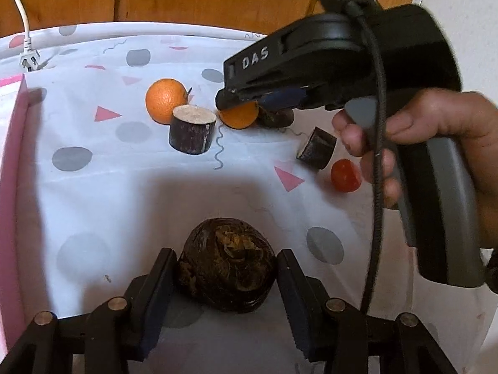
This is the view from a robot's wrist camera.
(1) Which way could the dark wrinkled fruit at (x=226, y=265) slide in the image and risk hitting the red tomato at (x=344, y=175), left or right?
(a) right (b) left
Solution: a
(2) Seen from the camera, does reaching the dark wrinkled fruit at (x=226, y=265) from its right put the hand between the red tomato at (x=344, y=175) and the dark wrinkled fruit at (x=226, y=265)?
(a) yes (b) no
Solution: a
(3) Suppose a person claims the dark wrinkled fruit at (x=226, y=265) is closer to the lens than the red tomato at (x=344, y=175). Is that person wrong or right?
(a) right (b) wrong
Solution: a
(4) Pulled directly away from the camera, would the red tomato at (x=344, y=175) lead the way ahead of the dark wrinkled fruit at (x=226, y=265)?
(a) yes (b) no
Solution: a
